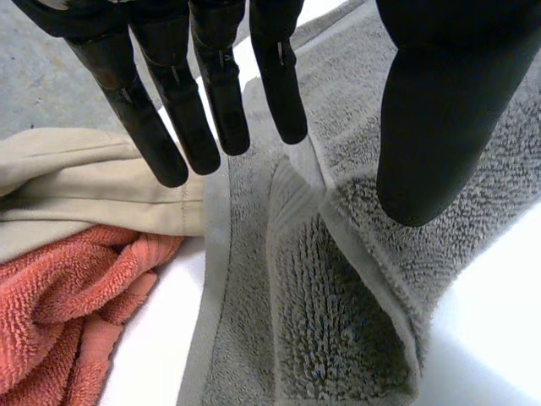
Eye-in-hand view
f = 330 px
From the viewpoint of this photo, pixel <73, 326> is 197mm away.
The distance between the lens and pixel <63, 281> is 181mm.
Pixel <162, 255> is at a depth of 235mm.
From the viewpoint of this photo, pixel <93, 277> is 199mm away.
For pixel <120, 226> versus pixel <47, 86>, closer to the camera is pixel <120, 226>.
